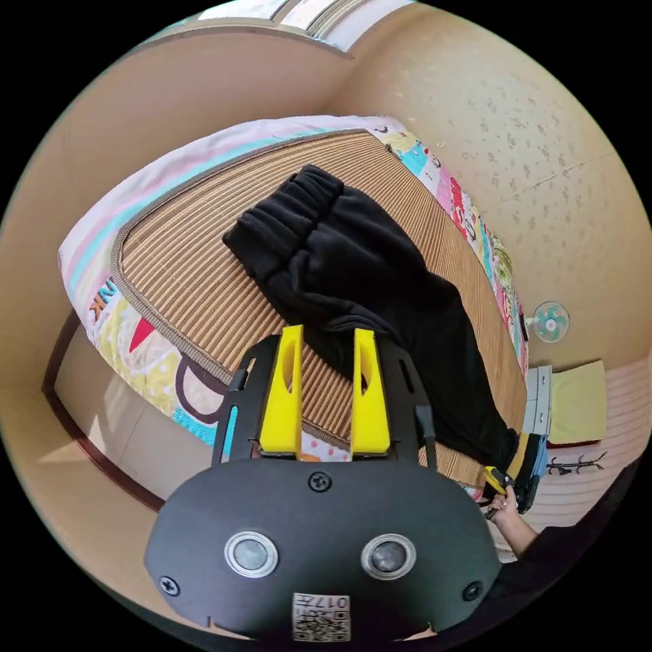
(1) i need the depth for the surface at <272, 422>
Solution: about 69 millimeters
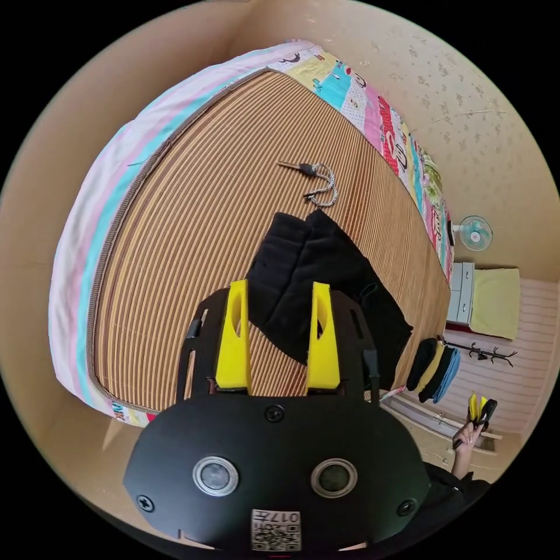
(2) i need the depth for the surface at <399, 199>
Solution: about 474 millimeters
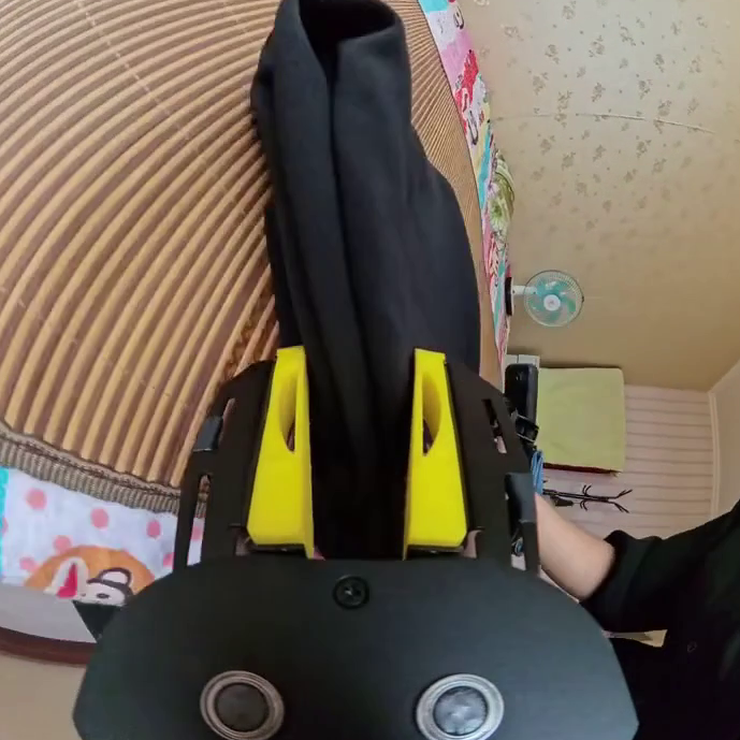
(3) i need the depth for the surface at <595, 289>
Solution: about 1725 millimeters
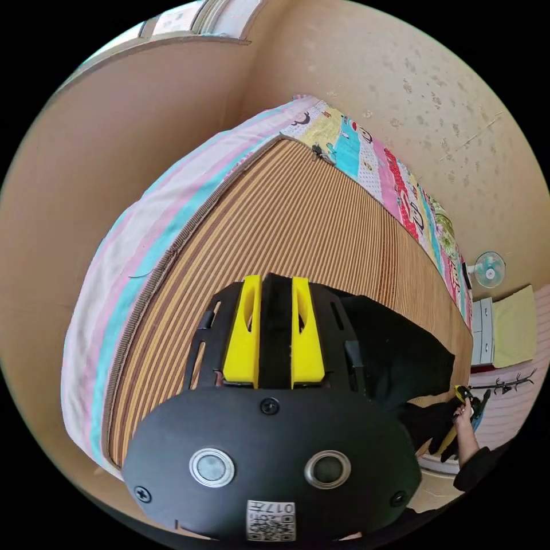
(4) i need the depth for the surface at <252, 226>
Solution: about 246 millimeters
